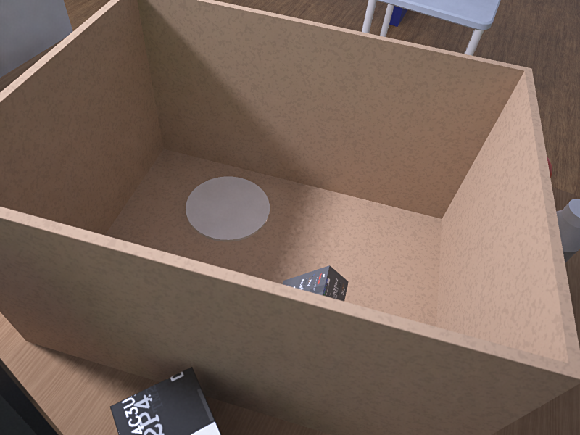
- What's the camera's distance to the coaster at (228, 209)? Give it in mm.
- 549 millimeters
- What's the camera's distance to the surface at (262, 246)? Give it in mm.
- 523 millimeters
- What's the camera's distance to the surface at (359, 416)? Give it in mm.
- 346 millimeters
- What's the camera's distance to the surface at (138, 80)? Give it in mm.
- 498 millimeters
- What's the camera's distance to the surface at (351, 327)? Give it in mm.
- 244 millimeters
